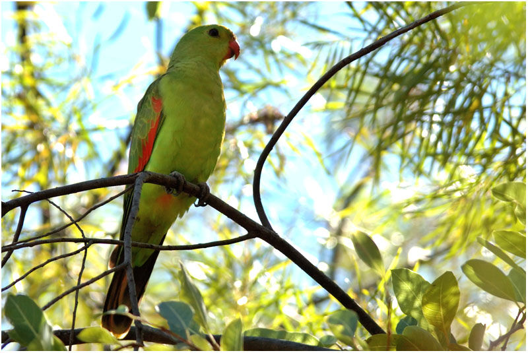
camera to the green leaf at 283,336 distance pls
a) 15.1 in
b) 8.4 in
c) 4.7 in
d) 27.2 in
d
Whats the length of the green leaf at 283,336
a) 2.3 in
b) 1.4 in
a
